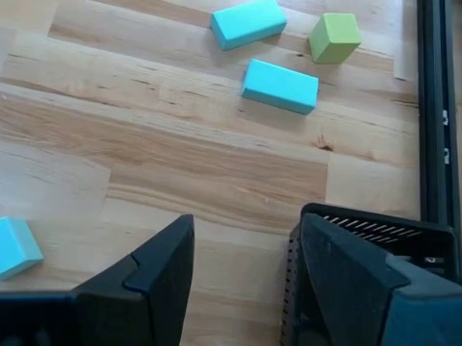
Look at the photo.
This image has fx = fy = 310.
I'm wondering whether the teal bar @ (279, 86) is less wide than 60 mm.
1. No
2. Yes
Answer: 2. Yes
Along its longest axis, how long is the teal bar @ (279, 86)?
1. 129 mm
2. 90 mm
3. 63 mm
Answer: 3. 63 mm
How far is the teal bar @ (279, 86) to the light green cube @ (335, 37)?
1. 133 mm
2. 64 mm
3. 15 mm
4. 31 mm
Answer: 2. 64 mm
